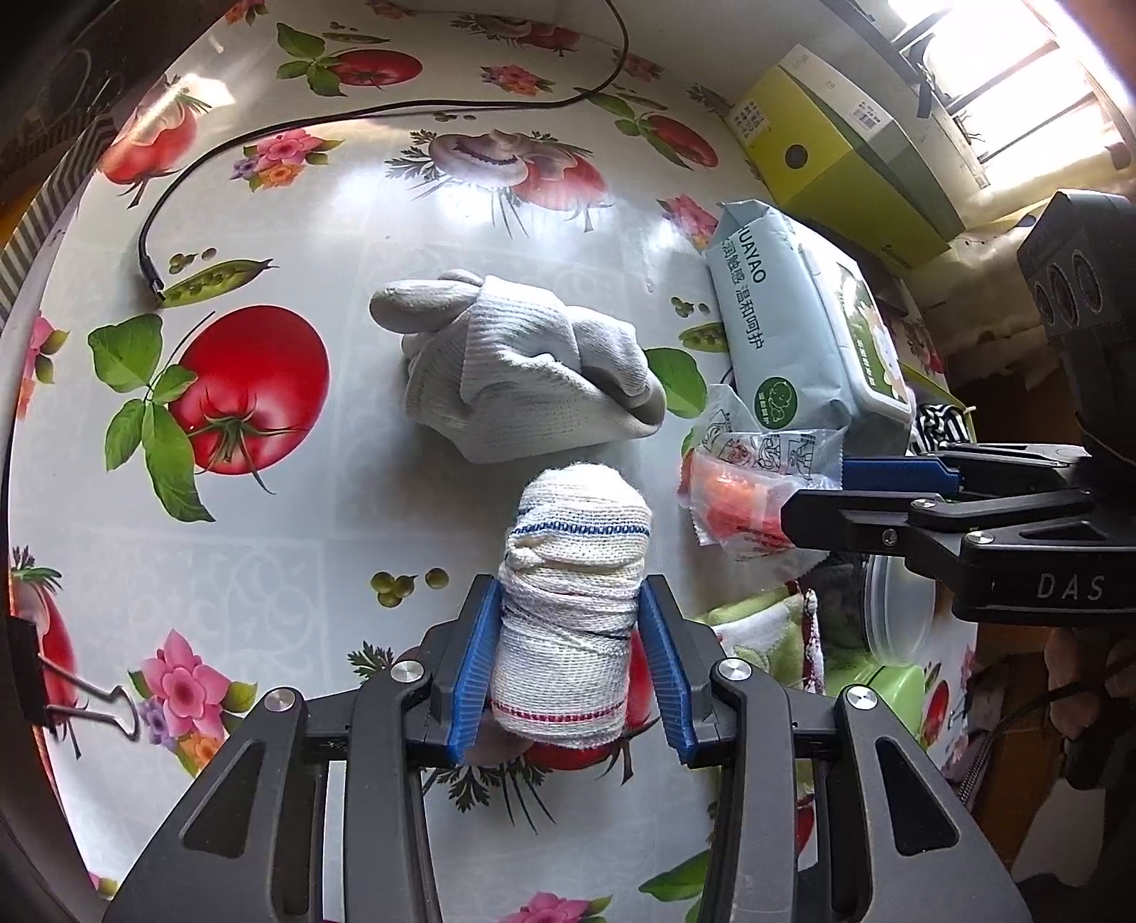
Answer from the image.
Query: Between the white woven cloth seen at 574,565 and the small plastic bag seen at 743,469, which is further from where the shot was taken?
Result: The small plastic bag
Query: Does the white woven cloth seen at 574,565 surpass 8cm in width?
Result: Nope
